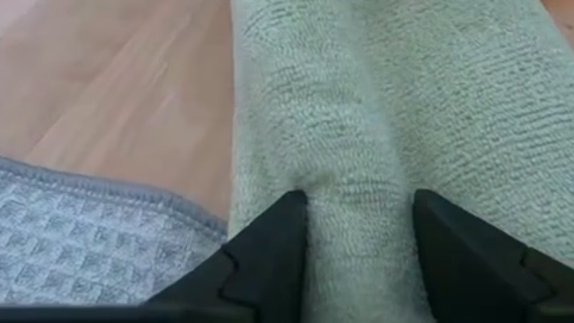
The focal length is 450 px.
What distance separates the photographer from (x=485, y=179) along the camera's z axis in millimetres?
109

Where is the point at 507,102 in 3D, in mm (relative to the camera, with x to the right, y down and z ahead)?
(59, -16, 115)

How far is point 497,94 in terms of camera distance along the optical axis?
117 mm

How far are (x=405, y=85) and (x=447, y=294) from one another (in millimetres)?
64

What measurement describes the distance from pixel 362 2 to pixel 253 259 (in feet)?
0.341

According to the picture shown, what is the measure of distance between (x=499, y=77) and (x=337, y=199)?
58mm

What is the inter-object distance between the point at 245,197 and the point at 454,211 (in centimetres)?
5.1

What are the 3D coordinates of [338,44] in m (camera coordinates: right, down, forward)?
(0.015, -0.033, 0.127)

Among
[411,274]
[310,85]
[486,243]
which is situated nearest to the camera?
[486,243]

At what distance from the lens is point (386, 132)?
119 mm

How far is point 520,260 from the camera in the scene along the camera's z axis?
6.8cm

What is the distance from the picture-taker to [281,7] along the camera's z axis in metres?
0.129

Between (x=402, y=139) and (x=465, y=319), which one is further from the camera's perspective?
(x=402, y=139)

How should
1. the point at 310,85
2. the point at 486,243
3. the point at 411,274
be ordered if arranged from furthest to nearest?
the point at 310,85 > the point at 411,274 > the point at 486,243

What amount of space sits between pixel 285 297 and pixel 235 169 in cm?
5.0

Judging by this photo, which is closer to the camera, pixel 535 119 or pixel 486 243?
pixel 486 243

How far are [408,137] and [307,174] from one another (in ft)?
0.104

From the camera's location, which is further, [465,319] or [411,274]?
[411,274]

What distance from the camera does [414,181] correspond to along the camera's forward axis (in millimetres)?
114

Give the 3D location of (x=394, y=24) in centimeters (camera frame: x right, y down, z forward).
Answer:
(3.4, -4.3, 13.9)

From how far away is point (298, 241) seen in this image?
0.088 meters

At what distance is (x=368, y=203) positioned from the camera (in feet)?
0.341

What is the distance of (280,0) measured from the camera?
13.0 centimetres
